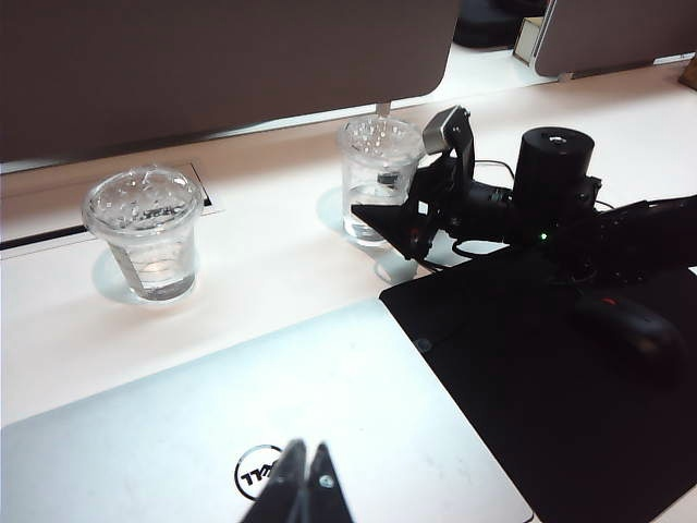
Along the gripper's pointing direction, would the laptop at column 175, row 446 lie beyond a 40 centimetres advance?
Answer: no
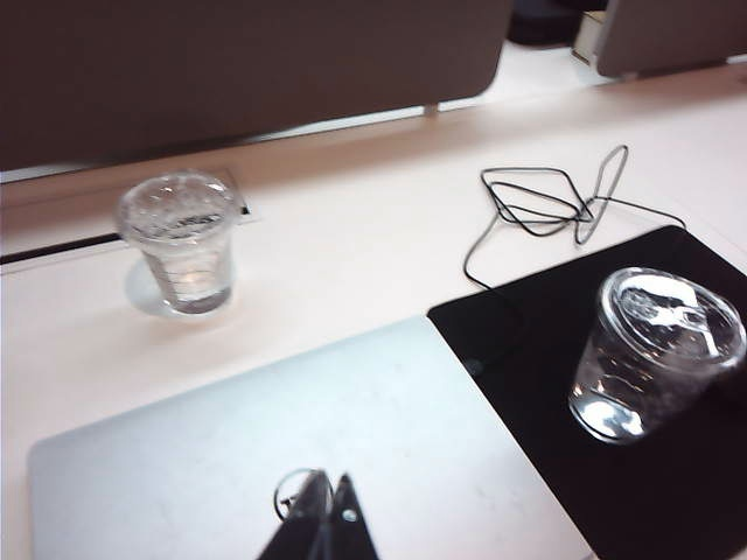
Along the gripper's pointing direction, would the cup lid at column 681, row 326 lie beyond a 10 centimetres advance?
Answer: yes
